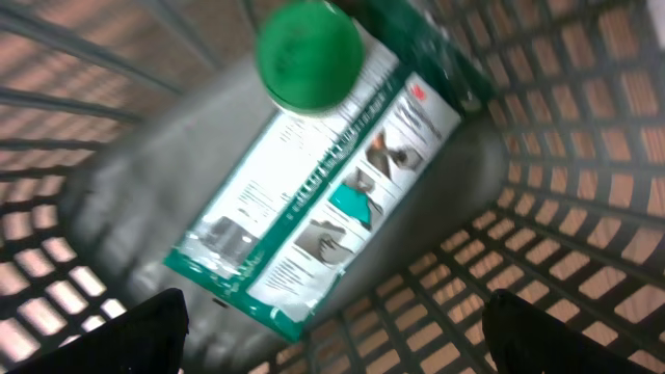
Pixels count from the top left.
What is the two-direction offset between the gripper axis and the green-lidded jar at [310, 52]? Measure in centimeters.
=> Left 1.5 centimeters; up 5.6 centimeters.
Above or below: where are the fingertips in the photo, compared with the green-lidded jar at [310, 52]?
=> Below.
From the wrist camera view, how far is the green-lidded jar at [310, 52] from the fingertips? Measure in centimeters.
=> 15.8 centimeters.
